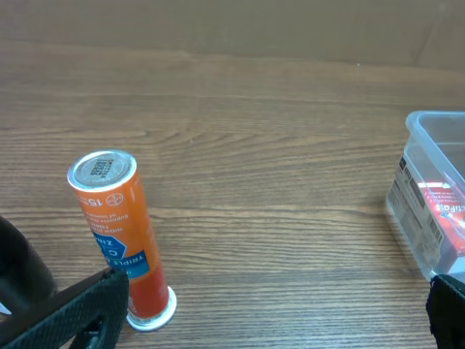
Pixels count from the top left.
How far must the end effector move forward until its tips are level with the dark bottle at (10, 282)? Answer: 62 millimetres
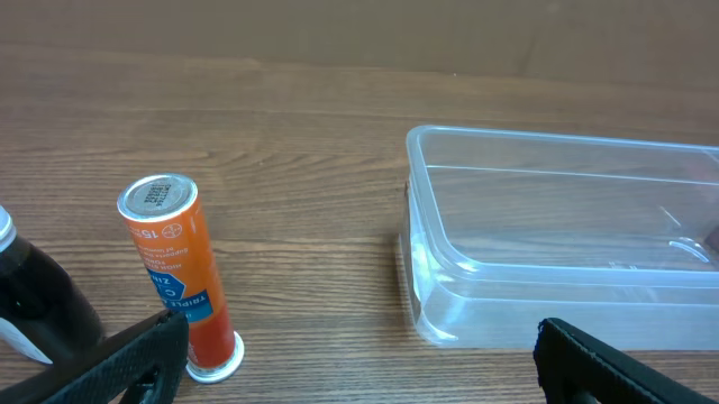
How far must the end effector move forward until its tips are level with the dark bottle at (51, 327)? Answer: 61 millimetres
